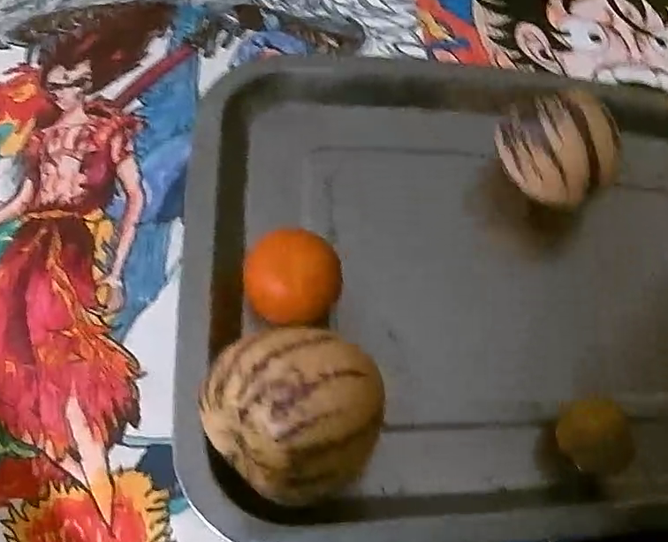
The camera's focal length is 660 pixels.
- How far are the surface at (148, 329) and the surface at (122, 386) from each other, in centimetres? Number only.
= 2.3
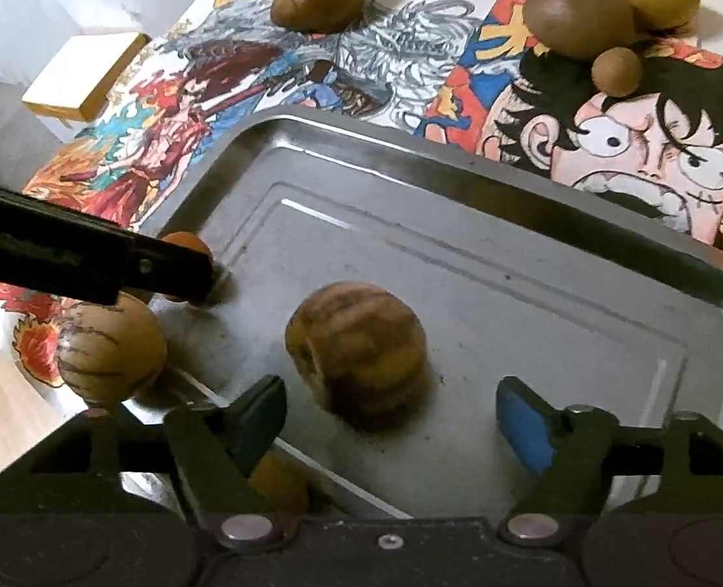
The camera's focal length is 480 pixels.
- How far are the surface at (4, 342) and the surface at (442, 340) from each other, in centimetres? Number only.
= 25.8
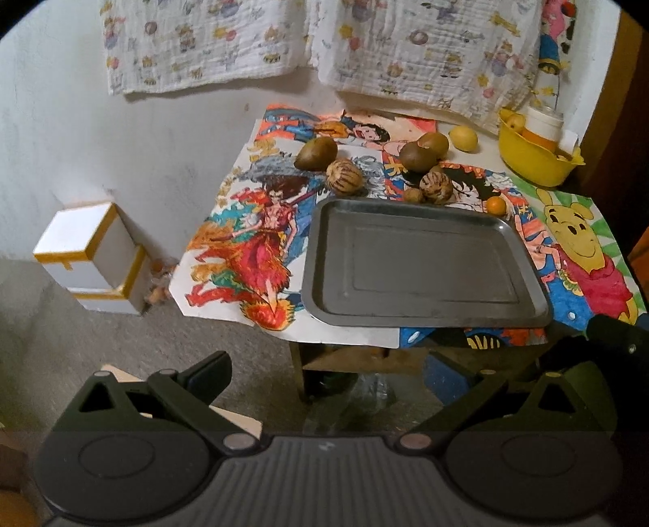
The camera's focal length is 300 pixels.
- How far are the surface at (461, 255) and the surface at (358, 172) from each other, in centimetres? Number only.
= 18.5
